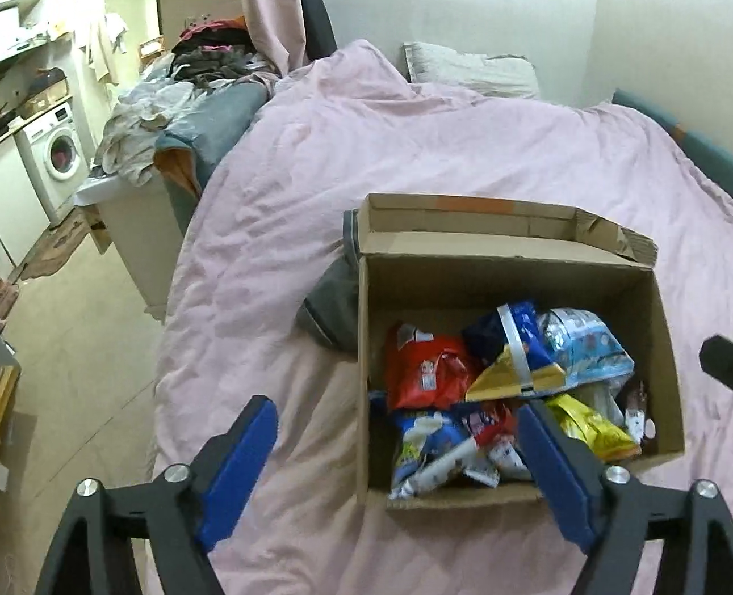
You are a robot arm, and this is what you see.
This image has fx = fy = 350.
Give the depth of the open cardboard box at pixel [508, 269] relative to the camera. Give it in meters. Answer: I'd estimate 0.27 m.
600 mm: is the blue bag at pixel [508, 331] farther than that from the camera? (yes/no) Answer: no
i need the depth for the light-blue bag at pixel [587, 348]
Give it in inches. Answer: About 10 in.
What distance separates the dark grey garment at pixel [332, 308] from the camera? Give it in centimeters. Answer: About 38 cm from the camera.
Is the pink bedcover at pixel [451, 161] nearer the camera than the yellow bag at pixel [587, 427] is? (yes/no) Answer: no
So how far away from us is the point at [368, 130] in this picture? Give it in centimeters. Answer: It's roughly 77 cm from the lens.
